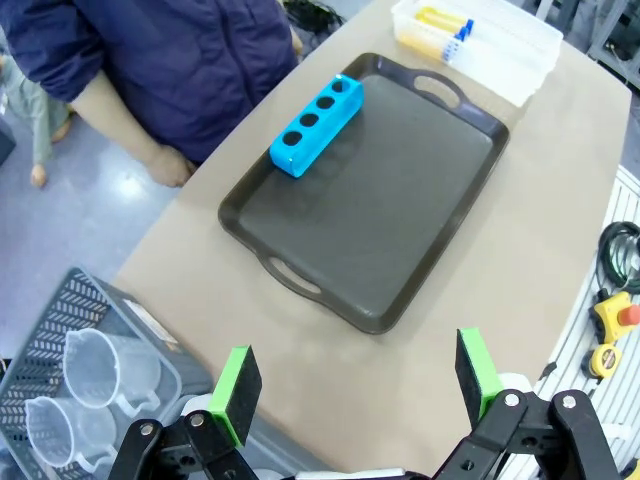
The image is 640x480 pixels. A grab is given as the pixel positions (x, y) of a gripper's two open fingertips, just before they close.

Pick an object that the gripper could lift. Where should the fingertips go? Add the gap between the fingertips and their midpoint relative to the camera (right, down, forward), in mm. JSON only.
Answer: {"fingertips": [[289, 118], [336, 144]], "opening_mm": 87, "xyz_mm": [-15, -168, 514]}

